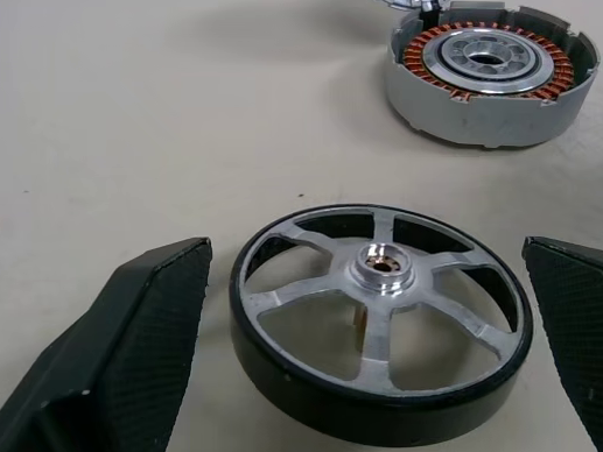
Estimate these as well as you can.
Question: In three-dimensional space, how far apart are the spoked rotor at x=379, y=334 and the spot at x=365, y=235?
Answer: 5.7 centimetres

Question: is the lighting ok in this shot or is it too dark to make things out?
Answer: Lighting is fine, soft and fairly even, with the parts on the table clearly visible.

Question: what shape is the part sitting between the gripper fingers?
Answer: It's a round, wheel-like ring with six spokes meeting at a central hub.

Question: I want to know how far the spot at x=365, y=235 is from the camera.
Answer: 16.1 centimetres

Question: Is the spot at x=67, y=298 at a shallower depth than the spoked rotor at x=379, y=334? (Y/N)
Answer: N

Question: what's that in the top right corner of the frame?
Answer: motor stator with copper windings in a grey housing

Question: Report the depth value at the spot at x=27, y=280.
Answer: 16.6 centimetres

